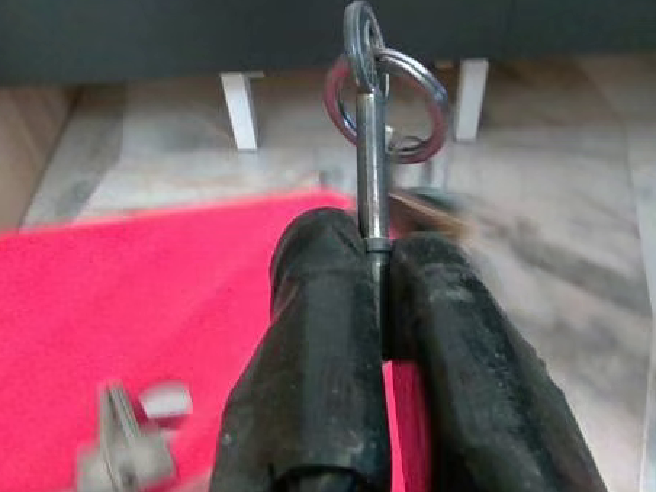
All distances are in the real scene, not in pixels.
The vector from pixel (322, 232) to pixel (505, 145) has a length of 101.6 cm.
The scene depth at pixel (322, 232) is 8.4 cm.
Along the camera's viewing axis, pixel (261, 351) is 6.7 cm out.
